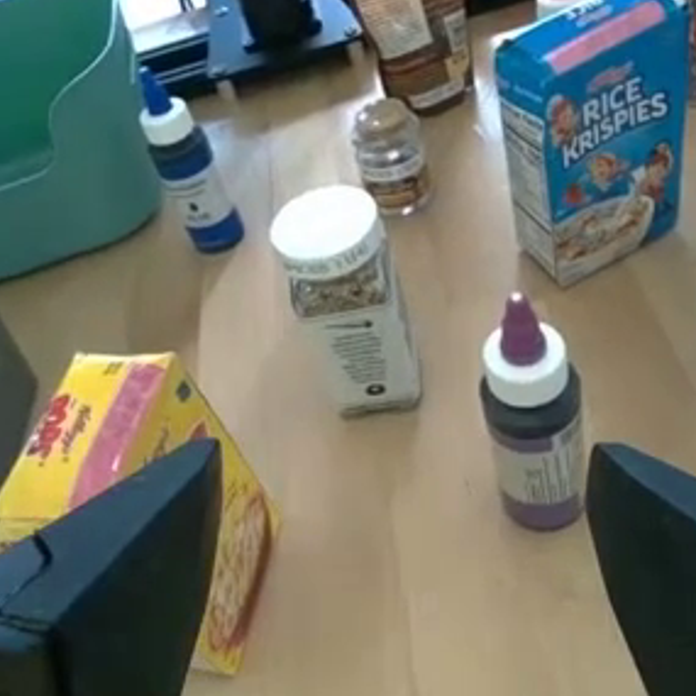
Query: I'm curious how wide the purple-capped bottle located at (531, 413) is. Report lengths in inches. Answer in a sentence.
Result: The purple-capped bottle located at (531, 413) is roughly 1.3in across.
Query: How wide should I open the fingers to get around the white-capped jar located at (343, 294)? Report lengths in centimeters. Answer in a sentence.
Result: In reality, the white-capped jar located at (343, 294) is 4.4cm wide.
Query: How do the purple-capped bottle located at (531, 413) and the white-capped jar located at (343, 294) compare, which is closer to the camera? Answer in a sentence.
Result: The nearer to the camera, of the purple-capped bottle located at (531, 413) and the white-capped jar located at (343, 294), is the purple-capped bottle.
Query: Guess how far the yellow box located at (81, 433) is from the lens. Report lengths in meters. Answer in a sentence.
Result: Relative to the camera, the yellow box located at (81, 433) sits at a depth of 0.253m.
